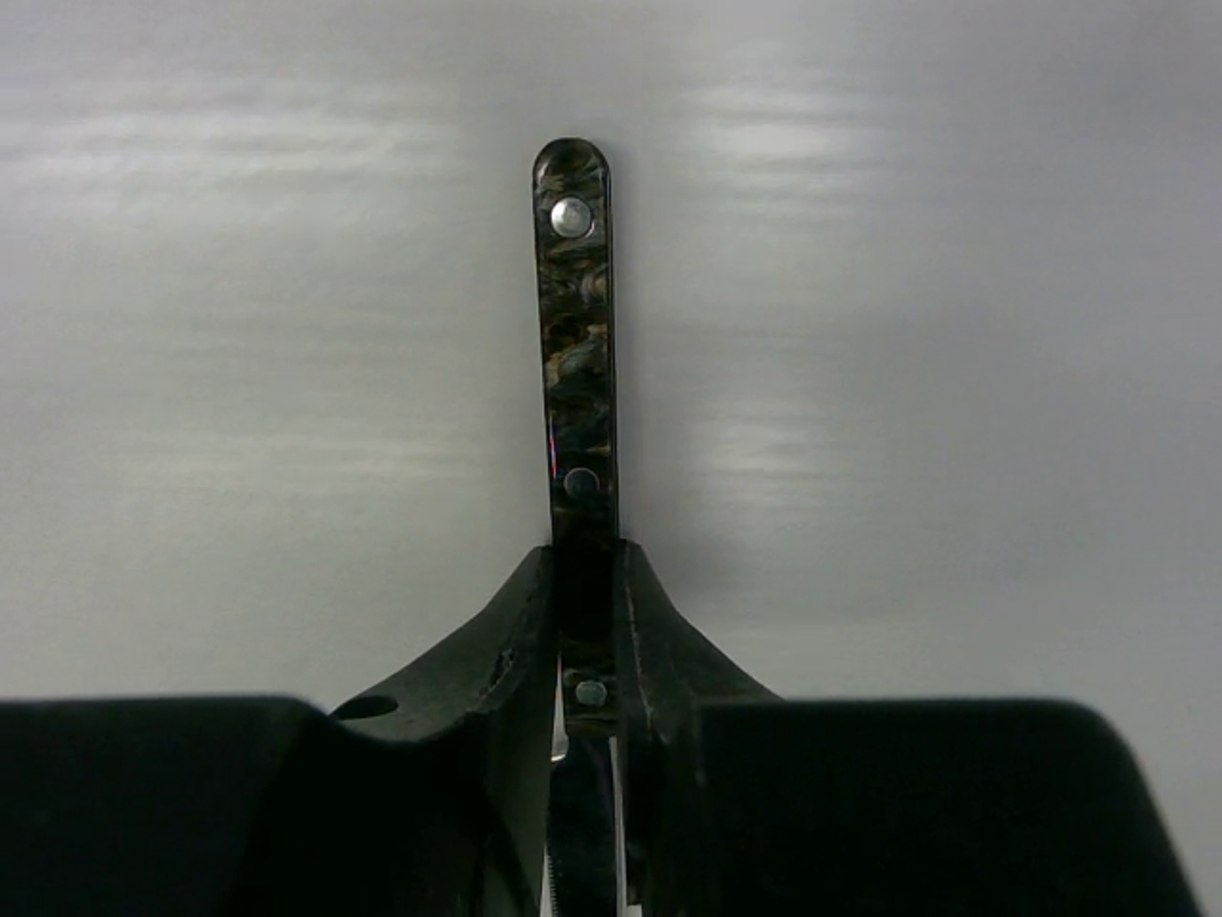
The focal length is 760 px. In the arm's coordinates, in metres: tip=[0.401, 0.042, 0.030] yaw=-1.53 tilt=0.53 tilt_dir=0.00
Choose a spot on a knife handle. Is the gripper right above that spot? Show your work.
Knife handle: pixel (577, 363)
Going straight down, the gripper lands at: (588, 561)
Error right in the picture ≈ -0.001 m
Error up in the picture ≈ 0.040 m
Picture right, in the arm's axes = (cos(yaw), sin(yaw)) = (cos(-1.53), sin(-1.53)) = (0.041, -0.999)
Picture up, in the arm's axes = (-sin(yaw), cos(yaw)) = (0.999, 0.041)
Move = error right × picture right + error up × picture up = -0.001 × (0.041, -0.999) + 0.040 × (0.999, 0.041) = (0.040, 0.003) m
Goal = tip + move = (0.401, 0.042) + (0.040, 0.003) = (0.441, 0.045) m
Distance to move = √(0.040² + 0.003²) = 0.040 m
Lined up (within 0.02 m)? 0.040 ≥ 0.02, so no
